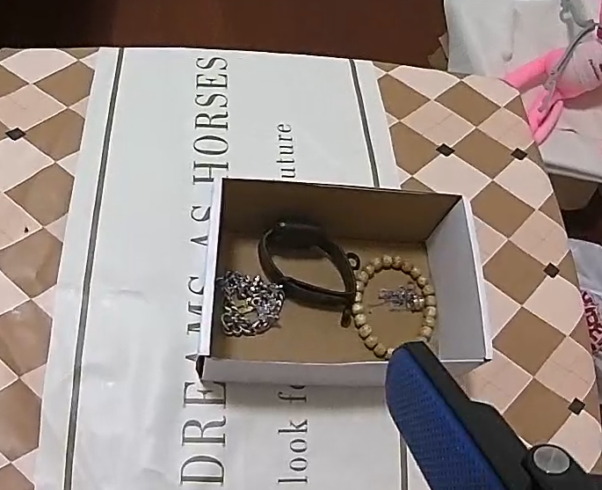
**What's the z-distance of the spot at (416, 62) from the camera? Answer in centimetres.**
119.4 centimetres.

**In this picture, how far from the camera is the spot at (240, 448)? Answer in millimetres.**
337 millimetres.

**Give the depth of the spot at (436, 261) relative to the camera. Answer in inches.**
16.1 inches.

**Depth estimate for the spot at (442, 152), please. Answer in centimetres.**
47.9 centimetres.

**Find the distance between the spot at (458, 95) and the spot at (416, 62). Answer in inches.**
29.0 inches.

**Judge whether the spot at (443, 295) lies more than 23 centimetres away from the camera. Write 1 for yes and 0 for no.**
1

